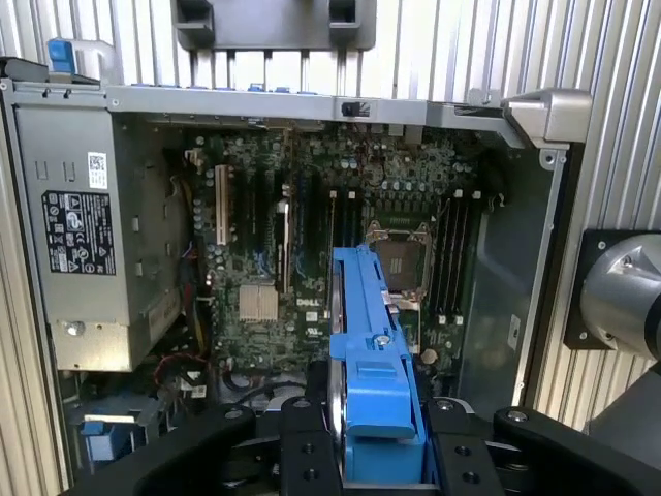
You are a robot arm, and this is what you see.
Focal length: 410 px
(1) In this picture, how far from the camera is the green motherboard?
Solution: 462 millimeters
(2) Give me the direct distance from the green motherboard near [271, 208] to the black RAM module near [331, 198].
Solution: 68 millimeters
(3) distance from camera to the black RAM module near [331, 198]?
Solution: 457 millimeters
